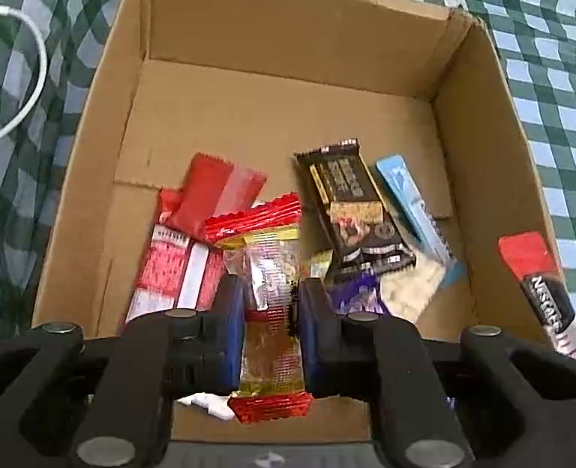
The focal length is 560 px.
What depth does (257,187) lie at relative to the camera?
40.2 centimetres

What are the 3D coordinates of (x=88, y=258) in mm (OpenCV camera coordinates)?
(-119, 17, 321)

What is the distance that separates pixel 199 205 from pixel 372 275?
0.413ft

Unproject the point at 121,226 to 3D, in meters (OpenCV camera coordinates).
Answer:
(-0.114, -0.003, 0.372)

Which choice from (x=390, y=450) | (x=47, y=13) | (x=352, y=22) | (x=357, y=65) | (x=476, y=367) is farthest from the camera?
(x=357, y=65)

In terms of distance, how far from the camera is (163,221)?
1.211 feet

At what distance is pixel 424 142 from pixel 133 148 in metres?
0.239

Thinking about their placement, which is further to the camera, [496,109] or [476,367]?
[496,109]

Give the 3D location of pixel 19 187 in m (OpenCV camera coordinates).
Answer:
(-0.188, -0.028, 0.358)

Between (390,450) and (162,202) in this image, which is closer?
(390,450)

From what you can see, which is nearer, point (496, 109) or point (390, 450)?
point (390, 450)

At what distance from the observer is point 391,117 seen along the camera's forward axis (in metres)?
0.471

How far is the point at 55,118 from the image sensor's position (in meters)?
0.424

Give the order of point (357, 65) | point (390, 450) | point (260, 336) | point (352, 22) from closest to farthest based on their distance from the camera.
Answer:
point (390, 450) → point (260, 336) → point (352, 22) → point (357, 65)

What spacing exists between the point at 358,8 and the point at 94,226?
25.5cm

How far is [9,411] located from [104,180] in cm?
30.6

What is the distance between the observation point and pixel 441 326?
0.381m

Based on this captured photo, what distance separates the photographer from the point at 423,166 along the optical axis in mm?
448

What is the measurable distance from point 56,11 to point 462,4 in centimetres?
47.8

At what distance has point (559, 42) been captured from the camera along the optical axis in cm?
61.7

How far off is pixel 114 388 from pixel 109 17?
0.495 meters

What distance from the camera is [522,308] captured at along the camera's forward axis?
331 millimetres

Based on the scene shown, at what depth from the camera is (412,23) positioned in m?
0.413
